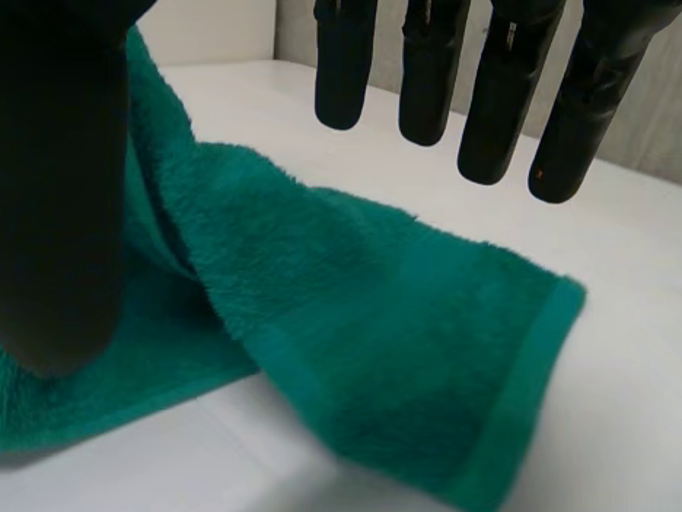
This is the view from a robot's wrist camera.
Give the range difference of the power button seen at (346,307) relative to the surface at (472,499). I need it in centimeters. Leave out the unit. No power button in this image.
What's the depth of the surface at (251,29) in this frame? I need it in centimeters. Leave out the unit. 87.0
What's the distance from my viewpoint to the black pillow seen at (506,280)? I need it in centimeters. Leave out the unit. Not in this picture.
